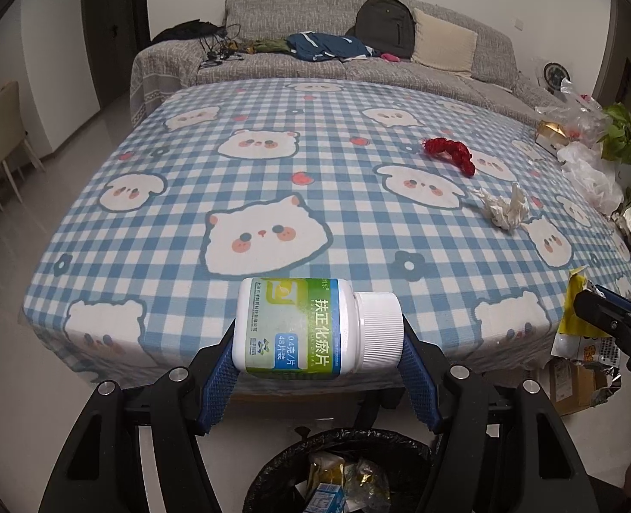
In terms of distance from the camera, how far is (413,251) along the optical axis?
0.214m

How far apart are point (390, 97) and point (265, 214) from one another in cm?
42.9

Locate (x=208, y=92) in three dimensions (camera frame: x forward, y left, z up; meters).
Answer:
(0.467, 0.236, 0.361)

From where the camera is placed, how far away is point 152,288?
0.178 metres

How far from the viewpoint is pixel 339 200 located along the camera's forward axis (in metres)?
0.248

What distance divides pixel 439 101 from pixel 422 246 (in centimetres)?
50.4

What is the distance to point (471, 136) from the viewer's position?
0.396 m

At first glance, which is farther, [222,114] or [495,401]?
[222,114]

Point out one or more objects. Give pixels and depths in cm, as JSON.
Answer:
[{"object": "part-filled trash bin", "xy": [277, 466], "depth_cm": 25.8}, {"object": "pill bottle", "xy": [307, 326], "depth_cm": 9.6}]

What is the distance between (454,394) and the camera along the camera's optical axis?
0.064 meters

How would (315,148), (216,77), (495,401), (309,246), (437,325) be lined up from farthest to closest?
(216,77)
(315,148)
(309,246)
(437,325)
(495,401)

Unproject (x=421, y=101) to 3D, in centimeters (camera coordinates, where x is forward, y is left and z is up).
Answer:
(48.4, -23.6, 34.5)

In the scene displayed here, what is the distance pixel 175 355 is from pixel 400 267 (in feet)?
0.591

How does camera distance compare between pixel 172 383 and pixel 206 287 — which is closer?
pixel 172 383

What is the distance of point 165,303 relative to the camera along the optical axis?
6.78 inches

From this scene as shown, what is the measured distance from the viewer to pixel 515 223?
0.747ft

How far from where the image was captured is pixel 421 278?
197 mm

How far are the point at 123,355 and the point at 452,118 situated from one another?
2.071 ft
